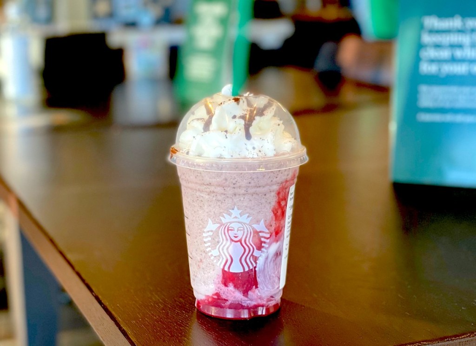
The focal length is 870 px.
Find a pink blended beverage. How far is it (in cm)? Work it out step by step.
Location: (237, 202)
Edge pixels: (227, 87), (237, 318)
Size in the image = √((237 − 227)² + (318 − 87)²) = 231 px
Physical size ≈ 16.9 cm
Distance from the camera = focal length × physical size / size in the image = 870 × 16.9 / 231 = 63.6 cm
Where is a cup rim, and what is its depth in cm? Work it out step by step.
Location: (239, 162)
Edge pixels: (170, 161), (308, 159)
Size in the image = √((308 − 170)² + (161 − 159)²) = 138 px
Physical size ≈ 9.9 cm
Distance from the camera = focal length × physical size / size in the image = 870 × 9.9 / 138 = 62.4 cm
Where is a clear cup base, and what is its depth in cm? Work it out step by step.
Location: (236, 311)
Edge pixels: (198, 309), (275, 311)
Size in the image = √((275 − 198)² + (311 − 309)²) = 77 px
Physical size ≈ 5.7 cm
Distance from the camera = focal length × physical size / size in the image = 870 × 5.7 / 77 = 64.4 cm
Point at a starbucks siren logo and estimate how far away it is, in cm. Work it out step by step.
Location: (235, 242)
Edge pixels: (203, 236), (267, 246)
Size in the image = √((267 − 203)² + (246 − 236)²) = 65 px
Physical size ≈ 4.7 cm
Distance from the camera = focal length × physical size / size in the image = 870 × 4.7 / 65 = 62.9 cm
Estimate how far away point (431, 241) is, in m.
0.814
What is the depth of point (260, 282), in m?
0.640
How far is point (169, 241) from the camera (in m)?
0.828
